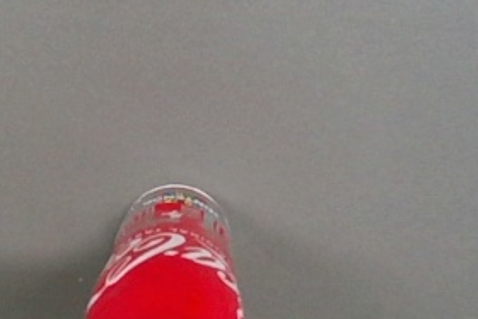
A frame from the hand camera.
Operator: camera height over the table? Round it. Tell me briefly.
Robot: The camera is at 30 centimetres.
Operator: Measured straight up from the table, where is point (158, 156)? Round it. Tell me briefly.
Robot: Its height is 0 centimetres.
